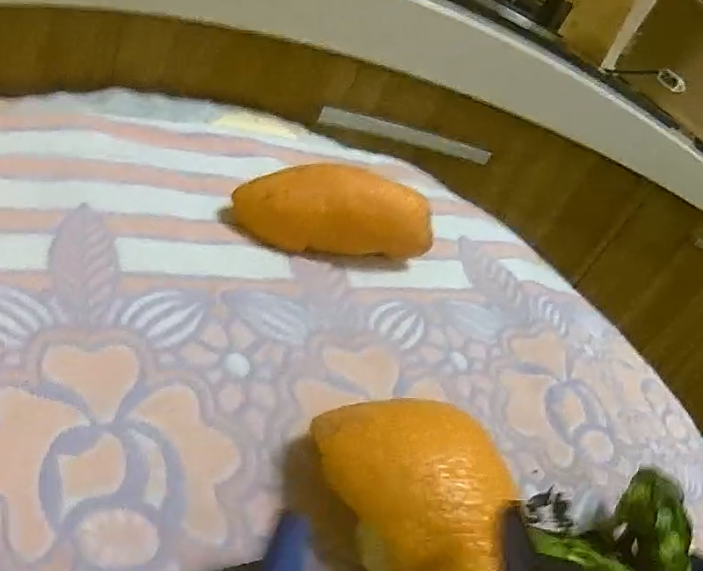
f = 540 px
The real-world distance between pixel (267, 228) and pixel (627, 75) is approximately 0.726 metres.
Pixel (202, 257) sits 0.210 metres from the camera.
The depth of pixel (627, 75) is 0.709 metres.
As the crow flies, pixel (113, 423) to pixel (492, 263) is 0.214 metres.
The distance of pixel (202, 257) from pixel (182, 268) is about 0.011 metres.
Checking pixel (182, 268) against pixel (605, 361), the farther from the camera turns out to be pixel (605, 361).
